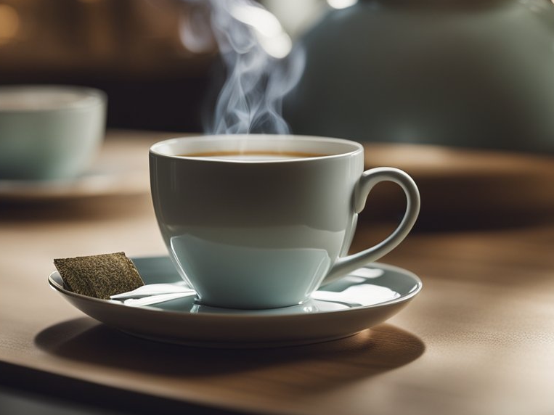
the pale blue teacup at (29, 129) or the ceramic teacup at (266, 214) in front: The ceramic teacup
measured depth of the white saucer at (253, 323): 65.2 cm
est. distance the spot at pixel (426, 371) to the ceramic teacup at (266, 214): 9.7 cm
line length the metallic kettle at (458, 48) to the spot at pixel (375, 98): 5.3 cm
